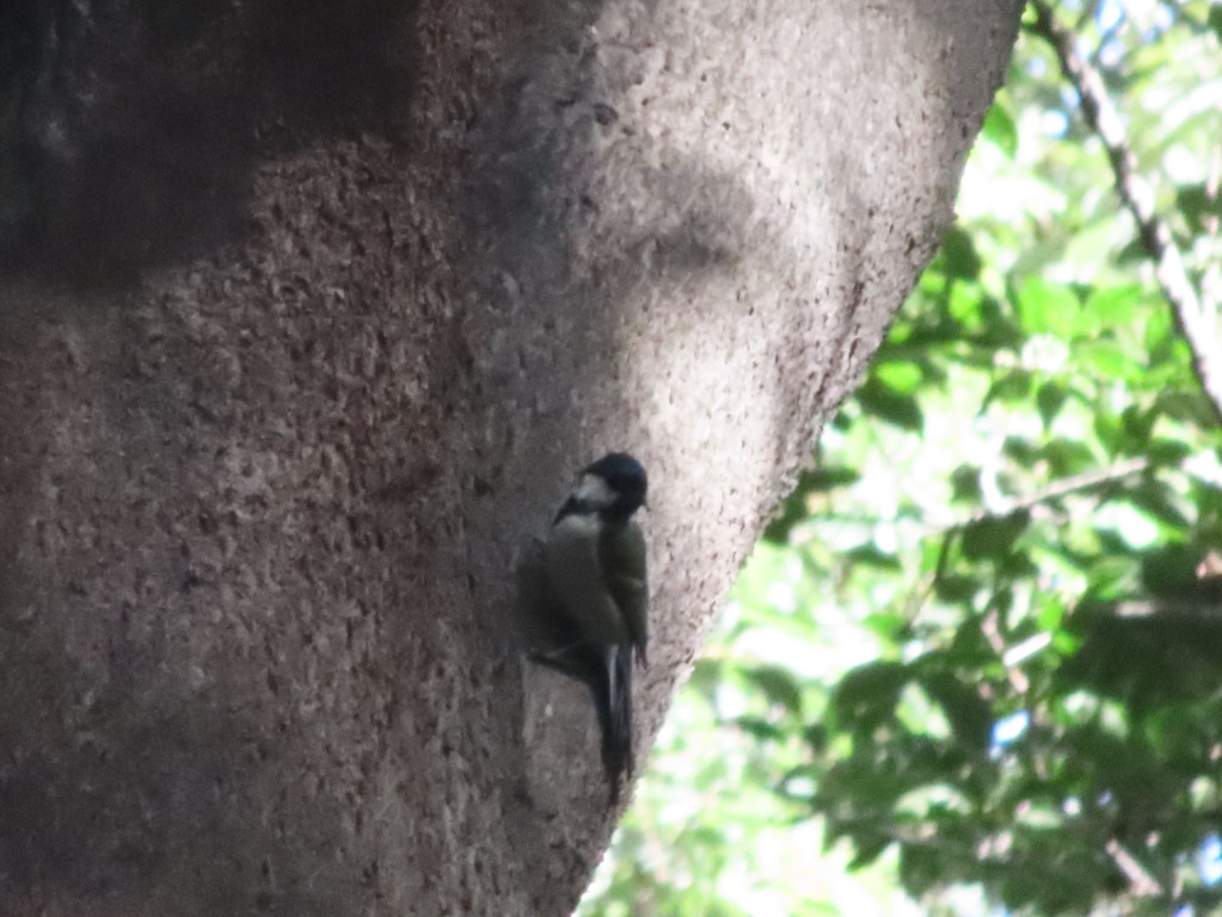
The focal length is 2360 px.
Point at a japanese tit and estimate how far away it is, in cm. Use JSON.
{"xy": [604, 597], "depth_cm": 89.2}
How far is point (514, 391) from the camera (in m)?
0.905
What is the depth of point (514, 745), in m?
0.867
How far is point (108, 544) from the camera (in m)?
0.822
